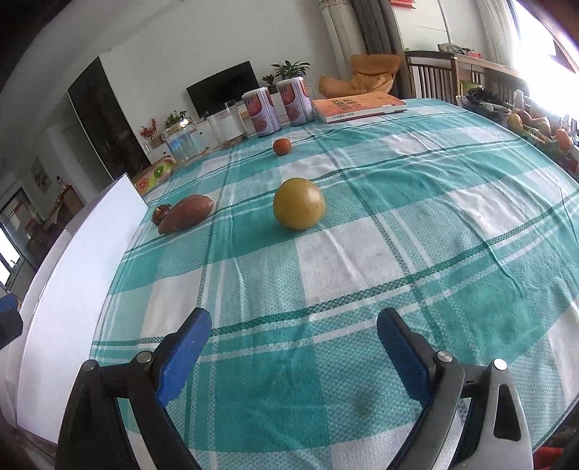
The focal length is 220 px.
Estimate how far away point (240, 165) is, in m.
0.391
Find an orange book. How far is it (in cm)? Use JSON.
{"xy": [334, 110], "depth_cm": 42.7}
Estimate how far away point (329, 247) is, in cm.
19.1
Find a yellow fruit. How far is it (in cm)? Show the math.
Location: (298, 201)
Edge pixels: (280, 186), (316, 222)
Span in the image = √((316 − 280)² + (222 − 186)²) = 51 px
Physical span ≈ 4.7 cm
Depth = focal length × physical span / span in the image = 220 × 4.7 / 51 = 20.3 cm
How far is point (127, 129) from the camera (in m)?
2.089
